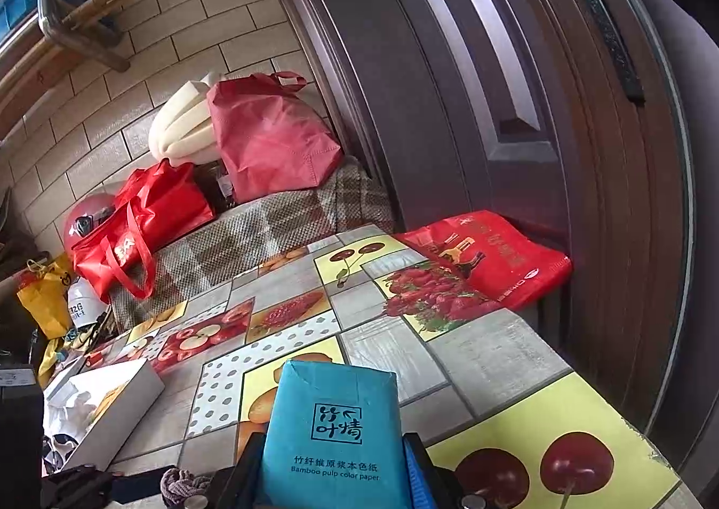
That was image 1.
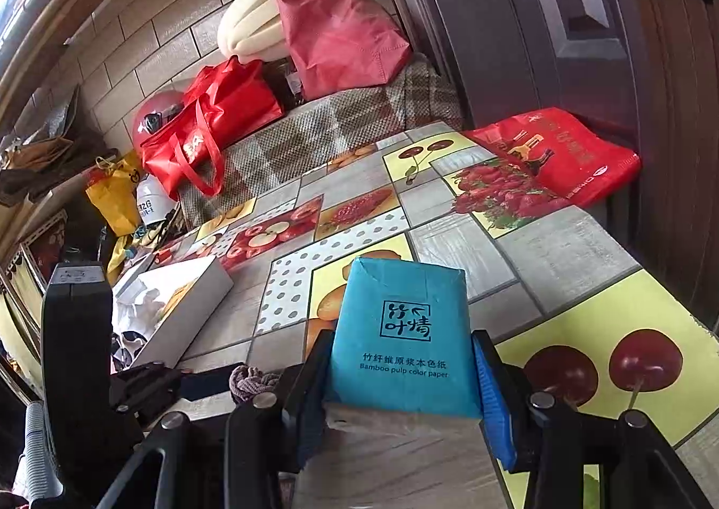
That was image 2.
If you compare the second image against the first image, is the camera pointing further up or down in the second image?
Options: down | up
down
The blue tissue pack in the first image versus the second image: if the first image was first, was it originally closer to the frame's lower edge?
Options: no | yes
yes
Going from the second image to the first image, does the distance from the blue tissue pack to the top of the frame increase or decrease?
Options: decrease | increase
increase
